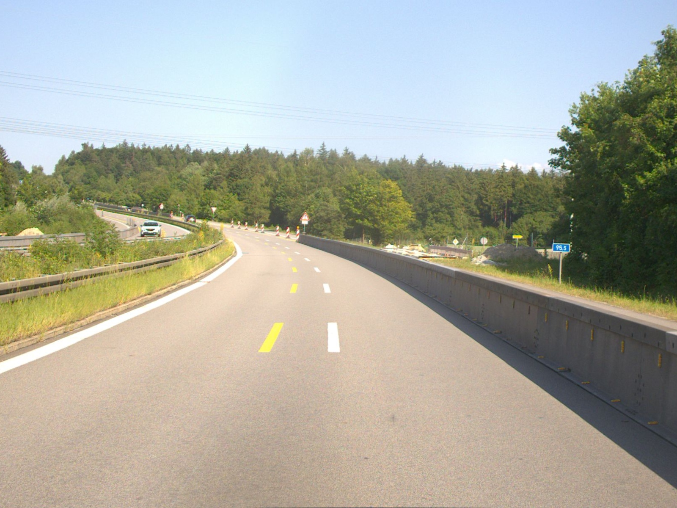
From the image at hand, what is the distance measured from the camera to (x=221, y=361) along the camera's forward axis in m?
16.9

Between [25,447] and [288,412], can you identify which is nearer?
[25,447]

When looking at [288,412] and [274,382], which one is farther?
[274,382]

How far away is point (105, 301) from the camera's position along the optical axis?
24.6 meters

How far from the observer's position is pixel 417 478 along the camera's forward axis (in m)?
8.94

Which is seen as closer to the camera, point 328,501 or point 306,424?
point 328,501

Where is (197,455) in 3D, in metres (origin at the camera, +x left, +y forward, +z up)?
(0.96, 9.89, -1.36)

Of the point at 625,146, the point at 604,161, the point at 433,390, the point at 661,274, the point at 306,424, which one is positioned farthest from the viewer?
the point at 604,161

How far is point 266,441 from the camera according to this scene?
34.6ft

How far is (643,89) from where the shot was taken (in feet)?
198

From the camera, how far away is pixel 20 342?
58.9 ft

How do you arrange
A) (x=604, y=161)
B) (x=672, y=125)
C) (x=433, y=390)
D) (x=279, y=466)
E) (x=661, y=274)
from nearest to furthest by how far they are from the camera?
(x=279, y=466) → (x=433, y=390) → (x=672, y=125) → (x=661, y=274) → (x=604, y=161)

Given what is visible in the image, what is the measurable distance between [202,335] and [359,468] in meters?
11.9

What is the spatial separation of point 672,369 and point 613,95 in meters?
54.0

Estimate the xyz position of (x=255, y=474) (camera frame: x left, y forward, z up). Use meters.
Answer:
(0.52, 9.12, -1.38)

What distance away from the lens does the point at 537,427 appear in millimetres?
11356

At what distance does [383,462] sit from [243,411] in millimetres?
2874

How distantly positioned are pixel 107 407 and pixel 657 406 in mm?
4640

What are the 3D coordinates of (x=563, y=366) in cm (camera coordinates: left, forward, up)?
(-251, 1609, -124)

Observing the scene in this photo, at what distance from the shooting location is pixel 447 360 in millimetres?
17194

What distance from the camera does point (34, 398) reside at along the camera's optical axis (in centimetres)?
1315

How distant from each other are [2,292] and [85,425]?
357 inches

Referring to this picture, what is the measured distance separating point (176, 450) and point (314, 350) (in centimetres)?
849
